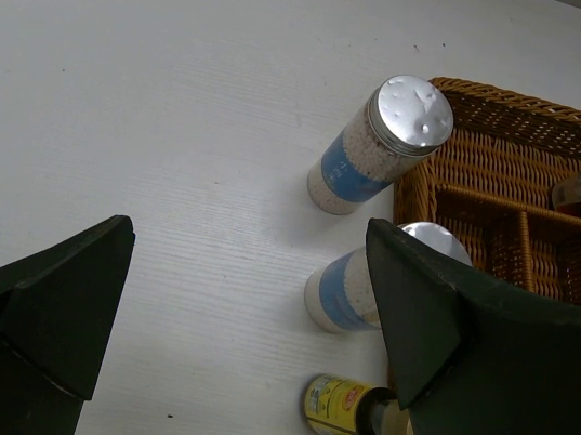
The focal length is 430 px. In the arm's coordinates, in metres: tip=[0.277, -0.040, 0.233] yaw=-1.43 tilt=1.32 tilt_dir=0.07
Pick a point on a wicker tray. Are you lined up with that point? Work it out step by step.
Wicker tray: at (514, 145)
Spot straight below the gripper: (189, 310)
Error right in the picture: about 0.348 m
Error up in the picture: about 0.187 m
Picture right, in the arm's axes = (cos(yaw), sin(yaw)) = (cos(-1.43), sin(-1.43)) = (0.140, -0.990)
Picture up, in the arm's axes = (-sin(yaw), cos(yaw)) = (0.990, 0.140)
Move = error right * picture right + error up * picture up = 0.348 * (0.140, -0.990) + 0.187 * (0.990, 0.140) = (0.234, -0.318) m
Target = tip + move = (0.277, -0.040) + (0.234, -0.318) = (0.511, -0.358) m
Distance to move = sqrt(0.234^2 + (-0.318)^2) = 0.395 m
Lined up (within 0.02 m)? 0.395 >= 0.02, so no
